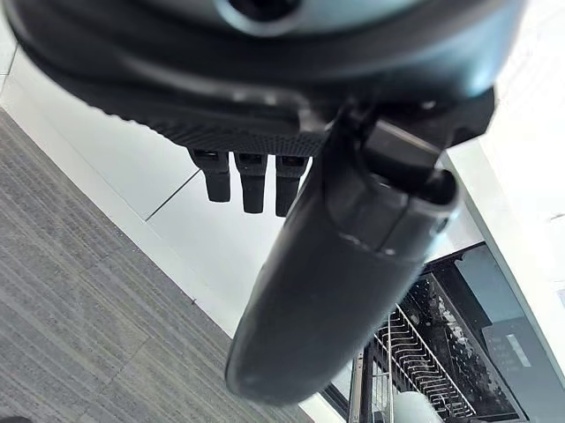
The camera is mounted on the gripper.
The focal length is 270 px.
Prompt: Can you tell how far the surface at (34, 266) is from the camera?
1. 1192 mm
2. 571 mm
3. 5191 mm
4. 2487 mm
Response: 2. 571 mm

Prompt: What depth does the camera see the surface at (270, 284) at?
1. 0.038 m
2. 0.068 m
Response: 2. 0.068 m

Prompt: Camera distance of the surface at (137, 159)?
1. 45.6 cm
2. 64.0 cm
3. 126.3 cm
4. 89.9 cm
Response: 2. 64.0 cm

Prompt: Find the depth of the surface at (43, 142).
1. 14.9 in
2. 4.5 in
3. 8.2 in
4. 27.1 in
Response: 4. 27.1 in

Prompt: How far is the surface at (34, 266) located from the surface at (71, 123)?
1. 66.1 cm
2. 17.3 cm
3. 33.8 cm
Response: 3. 33.8 cm

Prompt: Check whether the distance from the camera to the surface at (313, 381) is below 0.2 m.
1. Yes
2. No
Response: 1. Yes

